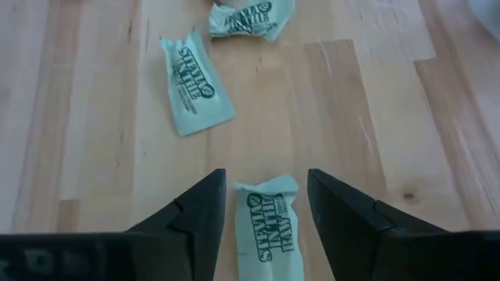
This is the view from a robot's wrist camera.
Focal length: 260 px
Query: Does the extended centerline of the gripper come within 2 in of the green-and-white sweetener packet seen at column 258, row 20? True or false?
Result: false
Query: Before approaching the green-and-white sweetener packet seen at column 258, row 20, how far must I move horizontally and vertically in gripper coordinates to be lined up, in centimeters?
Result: Go 0.5 cm to the left and 6.8 cm up.
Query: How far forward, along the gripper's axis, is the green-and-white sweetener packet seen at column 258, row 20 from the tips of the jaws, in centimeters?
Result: 6.6 cm along the approach axis.
